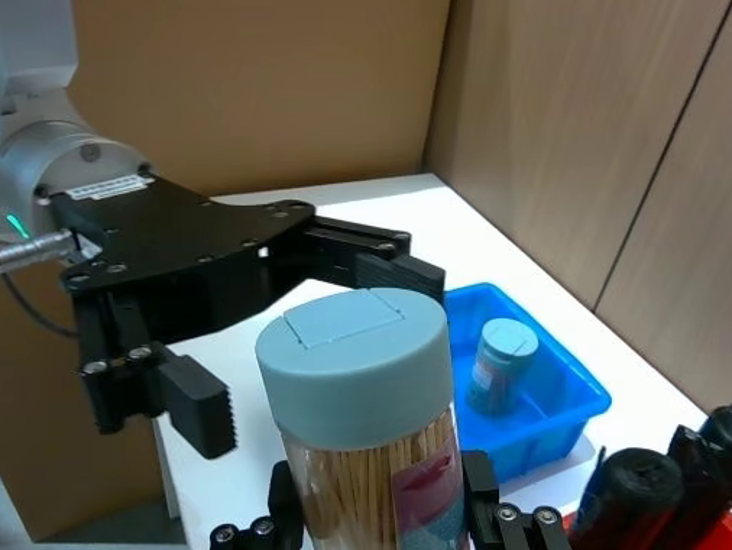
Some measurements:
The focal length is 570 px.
Who is nearer to the camera, the surface at (660, 414) or the surface at (237, 455)?

The surface at (237, 455)

Tell me how far into the scene the surface at (517, 116) sits, measured from the camera.

Approx. 0.731 m

I'm trying to figure out if the surface at (334, 212) or the surface at (314, 432) is closer to the camera. Which?

The surface at (314, 432)

Range to the surface at (297, 39)?

Approx. 0.728 m

If I'm looking through this camera, how far away is the surface at (525, 453)?

Approx. 0.454 m

Kindly provide the distance between the surface at (525, 453) and the surface at (334, 212).

Approx. 0.447 m

